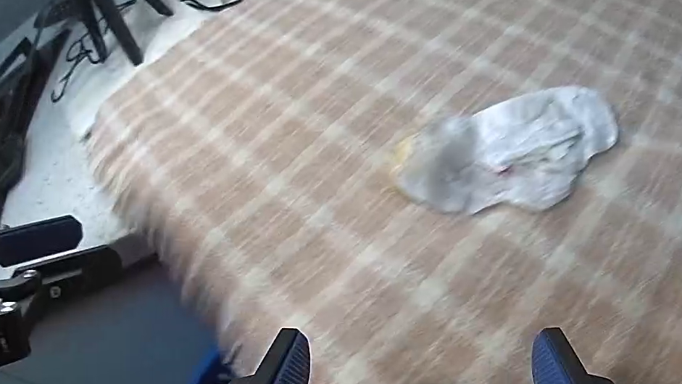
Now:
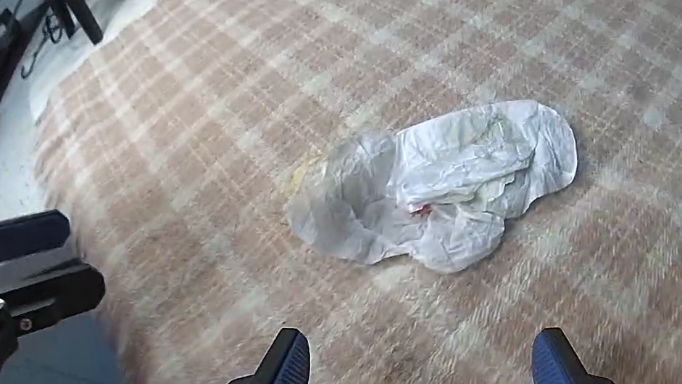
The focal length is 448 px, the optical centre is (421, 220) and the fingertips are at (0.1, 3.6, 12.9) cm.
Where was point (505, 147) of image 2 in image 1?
[561, 120]
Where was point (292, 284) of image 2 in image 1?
[404, 238]
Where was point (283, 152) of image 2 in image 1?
[369, 139]
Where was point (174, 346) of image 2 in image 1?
[295, 305]
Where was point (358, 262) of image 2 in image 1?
[461, 214]
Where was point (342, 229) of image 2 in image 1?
[444, 189]
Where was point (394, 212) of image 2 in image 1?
[483, 174]
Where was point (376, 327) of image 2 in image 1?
[491, 256]
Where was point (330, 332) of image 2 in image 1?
[450, 268]
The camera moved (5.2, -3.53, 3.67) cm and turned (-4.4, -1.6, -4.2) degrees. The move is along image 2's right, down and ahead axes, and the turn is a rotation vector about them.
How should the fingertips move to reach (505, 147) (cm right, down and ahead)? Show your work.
Same point in image 1: (561, 120)
Lens distortion: too large to triangulate
Depth ≈ 19.0 cm
Right of the camera = (x − centre x) × depth ÷ focal length = (505 − 421) × 19.0 ÷ 448 = 3.6 cm
Down from the camera = (y − centre y) × depth ÷ focal length = (147 − 220) × 19.0 ÷ 448 = -3.1 cm
From the fingertips = (right, down, depth) − fingertips = (3.6, -3.1, 19.0) − (0.1, 3.6, 12.9) = (3.5, -6.7, 6.1) cm
Between the fingers? no
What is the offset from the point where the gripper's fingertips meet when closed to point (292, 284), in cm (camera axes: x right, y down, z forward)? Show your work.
Same point in image 1: (404, 238)
Lens distortion: small
Without the rotation = (404, 238) rotated by (4.4, 1.6, 4.2) degrees = (417, 203)
Shift in x = 417 − 292 = 125 px
Pixels from centre = 417 − 421 = -4 px
Depth = (focal length × move right − pixels from centre × move ahead) ÷ shift = (448 × 5.2 − (-4) × 3.67) ÷ 125 = (2329.6 − (-14.68)) ÷ 125 = 2344.28 ÷ 125 = 18.8 cm
Right of the camera ≈ -5.6 cm
Down from the camera ≈ 2.7 cm
From the fingertips = (right, down, depth) − fingertips = (-5.6, 2.7, 18.8) − (0.1, 3.6, 12.9) = (-5.7, -0.9, 5.9) cm
Between the fingers? no
